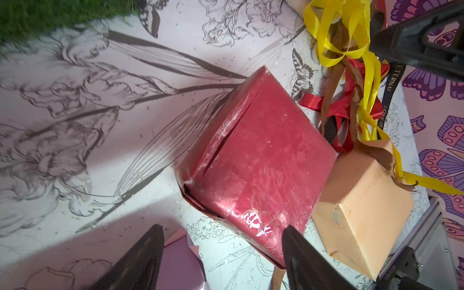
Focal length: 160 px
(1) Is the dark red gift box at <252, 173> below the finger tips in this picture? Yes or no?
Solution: no
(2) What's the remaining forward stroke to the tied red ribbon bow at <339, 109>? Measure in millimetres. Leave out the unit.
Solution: 237
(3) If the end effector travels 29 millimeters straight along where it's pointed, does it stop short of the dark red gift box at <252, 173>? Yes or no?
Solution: yes
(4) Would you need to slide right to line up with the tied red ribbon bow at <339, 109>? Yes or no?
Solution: yes
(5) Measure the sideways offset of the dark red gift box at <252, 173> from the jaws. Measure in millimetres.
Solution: 25 right
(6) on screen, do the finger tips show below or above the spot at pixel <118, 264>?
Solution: above
